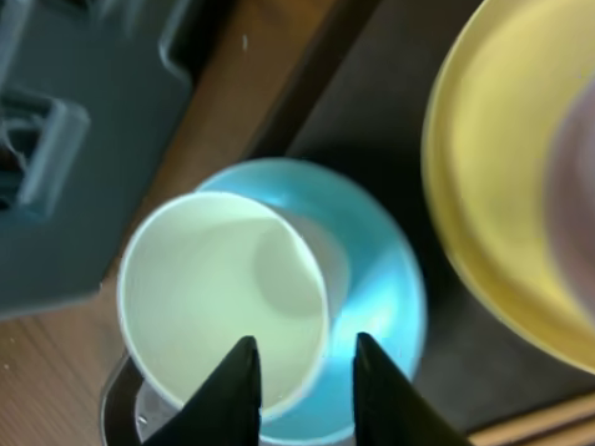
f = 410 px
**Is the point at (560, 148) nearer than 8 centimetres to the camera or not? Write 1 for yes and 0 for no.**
0

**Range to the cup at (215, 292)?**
The cup at (215, 292) is at a depth of 17.1 centimetres.

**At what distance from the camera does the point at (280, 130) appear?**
The camera's distance to the point at (280, 130) comes out to 21.4 centimetres.

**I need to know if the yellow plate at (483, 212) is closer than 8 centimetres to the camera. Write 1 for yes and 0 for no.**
0

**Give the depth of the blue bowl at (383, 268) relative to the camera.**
Judging by eye, the blue bowl at (383, 268) is 16.0 centimetres from the camera.

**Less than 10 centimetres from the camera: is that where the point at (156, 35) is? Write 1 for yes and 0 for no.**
0

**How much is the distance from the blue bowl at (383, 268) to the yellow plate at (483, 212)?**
The direct distance between the blue bowl at (383, 268) and the yellow plate at (483, 212) works out to 6.1 centimetres.

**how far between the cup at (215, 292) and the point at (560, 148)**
The point at (560, 148) lies at a distance from the cup at (215, 292) of about 16.3 centimetres.

